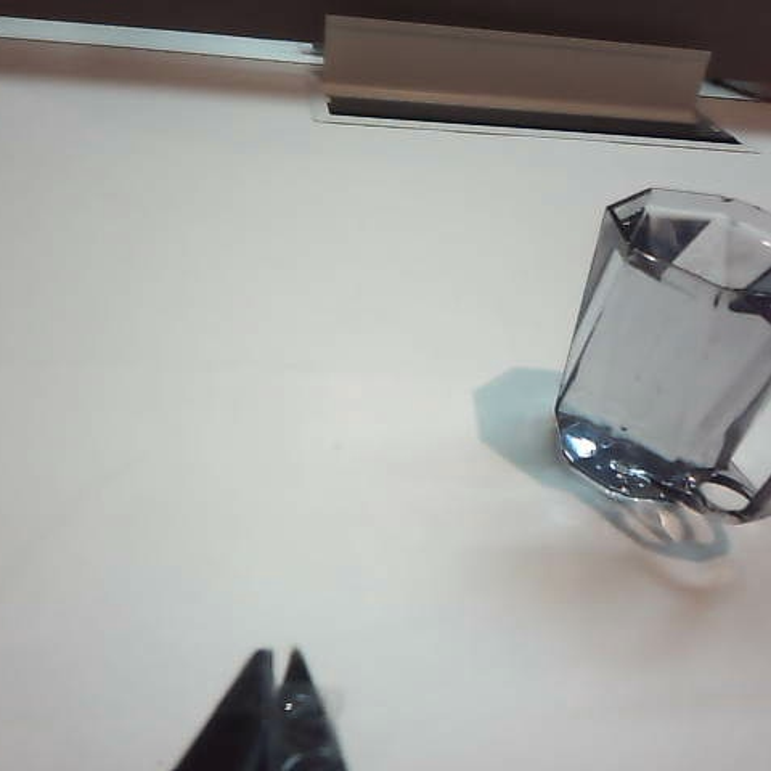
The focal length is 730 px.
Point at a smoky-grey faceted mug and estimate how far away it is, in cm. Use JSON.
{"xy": [712, 289], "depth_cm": 22.6}
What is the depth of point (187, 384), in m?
0.32
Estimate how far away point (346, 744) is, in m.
0.21
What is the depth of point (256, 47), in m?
0.70
